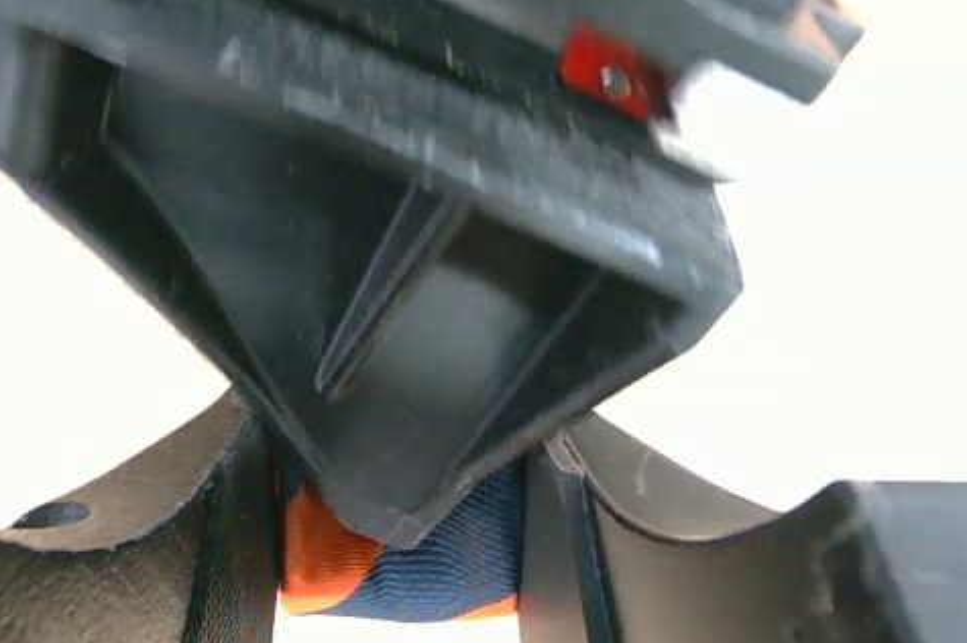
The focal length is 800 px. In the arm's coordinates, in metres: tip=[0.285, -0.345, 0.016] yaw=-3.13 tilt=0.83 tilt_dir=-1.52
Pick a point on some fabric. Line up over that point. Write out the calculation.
Fabric: at (463, 574)
Going straight down, the gripper lands at: (402, 360)
Error right in the image ~ 0.011 m
Error up in the image ~ -0.025 m
Image right, in the arm's axes = (cos(yaw), sin(yaw)) = (cos(-3.13), sin(-3.13)) = (-1.000, -0.012)
Image up, in the arm's axes = (-sin(yaw), cos(yaw)) = (0.012, -1.000)
Move = error right * image right + error up * image up = 0.011 * (-1.000, -0.012) + (-0.025) * (0.012, -1.000) = (-0.011, 0.025) m
New position = tip + move = (0.285, -0.345) + (-0.011, 0.025) = (0.274, -0.320) m
Distance to move = sqrt((-0.011)**2 + 0.025**2) = 0.027 m
Lined up to begin with (within 0.02 m)? 0.027 >= 0.02, so no
